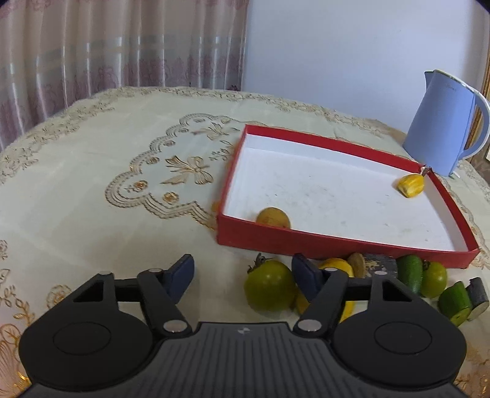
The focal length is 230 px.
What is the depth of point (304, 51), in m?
0.98
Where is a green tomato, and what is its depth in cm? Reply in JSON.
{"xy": [271, 289], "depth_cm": 13.3}
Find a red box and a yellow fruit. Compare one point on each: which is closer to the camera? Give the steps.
Red box: at (315, 163), depth ≈ 30.6 cm
Yellow fruit: at (271, 216), depth ≈ 18.2 cm
Comparison: 18.2 < 30.6
Answer: yellow fruit
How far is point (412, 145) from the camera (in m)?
0.42
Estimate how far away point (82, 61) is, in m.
0.56
